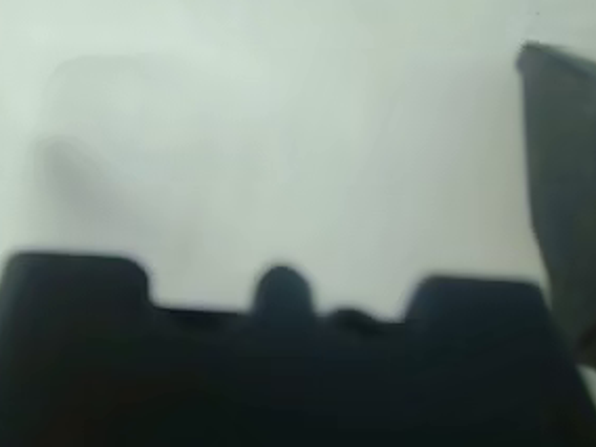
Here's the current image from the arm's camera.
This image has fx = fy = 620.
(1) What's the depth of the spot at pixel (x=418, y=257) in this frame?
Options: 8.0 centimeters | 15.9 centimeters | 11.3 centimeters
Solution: 11.3 centimeters
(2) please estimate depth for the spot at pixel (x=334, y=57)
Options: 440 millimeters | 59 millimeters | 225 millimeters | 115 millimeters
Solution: 115 millimeters
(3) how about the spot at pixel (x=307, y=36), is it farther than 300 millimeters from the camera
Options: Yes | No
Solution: No
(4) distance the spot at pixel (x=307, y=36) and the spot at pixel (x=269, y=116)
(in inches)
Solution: 0.7 inches
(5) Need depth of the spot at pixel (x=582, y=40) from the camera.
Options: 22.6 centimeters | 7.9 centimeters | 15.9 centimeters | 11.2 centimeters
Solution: 11.2 centimeters
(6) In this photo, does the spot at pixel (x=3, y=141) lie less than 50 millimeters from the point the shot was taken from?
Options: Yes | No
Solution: No
